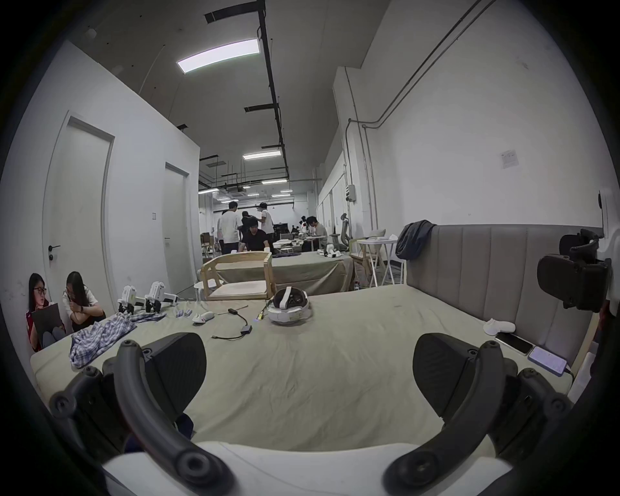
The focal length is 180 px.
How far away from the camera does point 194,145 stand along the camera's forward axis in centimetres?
313.9

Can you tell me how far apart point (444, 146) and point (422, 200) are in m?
0.979

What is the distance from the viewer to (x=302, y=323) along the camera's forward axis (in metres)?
0.755

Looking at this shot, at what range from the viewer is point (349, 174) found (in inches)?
169.98

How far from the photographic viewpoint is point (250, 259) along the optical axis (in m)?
1.705

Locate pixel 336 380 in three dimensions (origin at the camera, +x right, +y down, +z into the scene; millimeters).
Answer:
(70, 345, 399)

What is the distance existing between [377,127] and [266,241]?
11.859 feet

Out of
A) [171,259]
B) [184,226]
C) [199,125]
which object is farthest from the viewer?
[199,125]

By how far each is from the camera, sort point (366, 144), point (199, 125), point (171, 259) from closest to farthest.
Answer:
point (171, 259)
point (366, 144)
point (199, 125)

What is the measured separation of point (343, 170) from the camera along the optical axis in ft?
15.643

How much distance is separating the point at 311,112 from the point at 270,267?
6.053m

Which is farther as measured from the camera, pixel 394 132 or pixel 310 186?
pixel 310 186

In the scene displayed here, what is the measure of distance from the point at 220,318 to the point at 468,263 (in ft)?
3.852

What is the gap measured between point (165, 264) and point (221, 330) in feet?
8.335

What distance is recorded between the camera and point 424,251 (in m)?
0.893

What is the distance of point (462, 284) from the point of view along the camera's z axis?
618mm

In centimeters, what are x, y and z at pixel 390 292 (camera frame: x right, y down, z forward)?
(48.4, 26.3, 101.3)

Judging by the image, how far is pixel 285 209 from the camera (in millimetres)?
7357

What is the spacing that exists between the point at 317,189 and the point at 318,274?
605.2 centimetres

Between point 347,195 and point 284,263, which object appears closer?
point 284,263

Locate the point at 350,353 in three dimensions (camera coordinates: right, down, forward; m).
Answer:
(0.127, 0.330, 0.510)

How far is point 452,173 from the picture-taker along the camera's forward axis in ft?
5.858

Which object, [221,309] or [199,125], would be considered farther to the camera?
[199,125]
